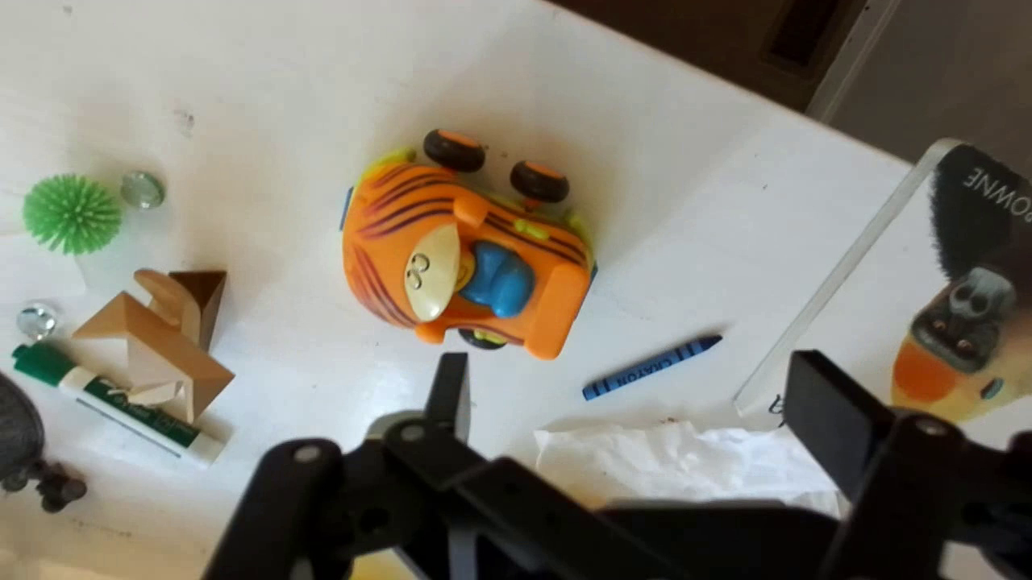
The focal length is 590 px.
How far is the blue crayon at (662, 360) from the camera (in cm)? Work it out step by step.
Real size ~ 8.5 cm
Edges: (583, 394), (721, 336)
Apparent size = sqrt((721 - 583)**2 + (394 - 336)**2) = 150 px
Distance from the camera = focal length * real size / apparent size = 590 * 8.5 / 150 = 33.4 cm
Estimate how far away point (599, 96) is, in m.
0.28
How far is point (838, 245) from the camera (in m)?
0.31
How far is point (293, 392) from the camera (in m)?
0.35
